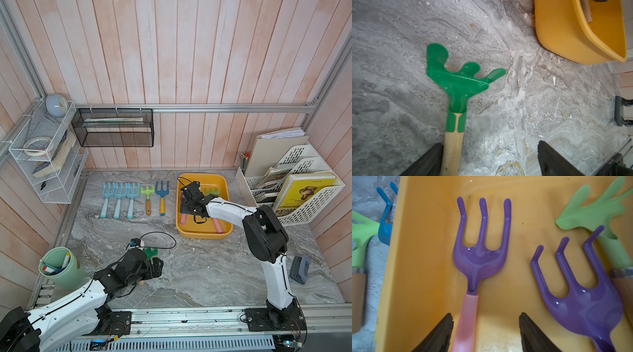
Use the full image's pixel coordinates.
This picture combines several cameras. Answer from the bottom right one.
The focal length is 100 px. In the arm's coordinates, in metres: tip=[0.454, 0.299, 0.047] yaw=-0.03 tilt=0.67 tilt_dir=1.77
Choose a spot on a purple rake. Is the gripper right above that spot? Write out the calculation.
Purple rake: at (481, 255)
Where the gripper would land: (491, 313)
Error right in the image ≈ -0.011 m
Error up in the image ≈ 0.062 m
Image right, in the arm's axes = (cos(yaw), sin(yaw)) = (cos(-0.03), sin(-0.03)) = (1.000, -0.030)
Image up, in the arm's axes = (-sin(yaw), cos(yaw)) = (0.030, 1.000)
Move = error right · image right + error up · image up = -0.011 · (1.000, -0.030) + 0.062 · (0.030, 1.000) = (-0.009, 0.062) m
New position = tip + move = (0.454, 0.299) + (-0.009, 0.062) = (0.445, 0.361) m
Length of the move = √((-0.009)² + 0.062²) = 0.063 m
Lined up (within 0.02 m)? 0.063 ≥ 0.02, so no
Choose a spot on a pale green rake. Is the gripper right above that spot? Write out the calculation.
Pale green rake: at (595, 213)
Where the gripper would land: (491, 313)
Error right in the image ≈ 0.121 m
Error up in the image ≈ 0.105 m
Image right, in the arm's axes = (cos(yaw), sin(yaw)) = (cos(-0.03), sin(-0.03)) = (1.000, -0.030)
Image up, in the arm's axes = (-sin(yaw), cos(yaw)) = (0.030, 1.000)
Move = error right · image right + error up · image up = 0.121 · (1.000, -0.030) + 0.105 · (0.030, 1.000) = (0.124, 0.101) m
New position = tip + move = (0.454, 0.299) + (0.124, 0.101) = (0.578, 0.400) m
Length of the move = √(0.124² + 0.101²) = 0.160 m
Lined up (within 0.02 m)? 0.160 ≥ 0.02, so no
